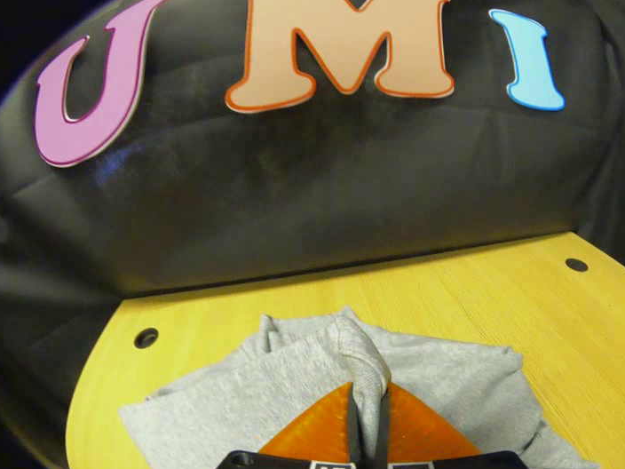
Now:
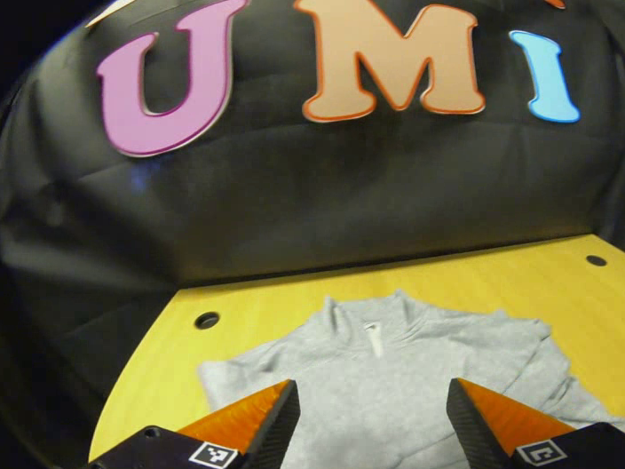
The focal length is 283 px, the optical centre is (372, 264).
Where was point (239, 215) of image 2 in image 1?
[168, 223]
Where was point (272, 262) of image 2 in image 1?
[209, 272]
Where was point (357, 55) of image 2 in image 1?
[295, 32]
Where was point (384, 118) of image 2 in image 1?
[329, 105]
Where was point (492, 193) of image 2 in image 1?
[459, 188]
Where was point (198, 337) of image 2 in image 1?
[138, 358]
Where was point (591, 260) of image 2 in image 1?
[570, 264]
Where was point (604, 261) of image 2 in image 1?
[584, 265]
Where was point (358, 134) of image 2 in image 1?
[295, 125]
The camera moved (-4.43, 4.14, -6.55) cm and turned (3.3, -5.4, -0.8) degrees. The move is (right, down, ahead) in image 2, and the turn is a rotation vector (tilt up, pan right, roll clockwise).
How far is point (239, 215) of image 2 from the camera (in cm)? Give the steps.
Match in image 1: (168, 223)
Lens distortion: too large to triangulate
Estimated depth ≈ 44.3 cm
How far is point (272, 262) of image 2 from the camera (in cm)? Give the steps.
Match in image 1: (209, 272)
Lens distortion: too large to triangulate
Estimated depth ≈ 50.9 cm
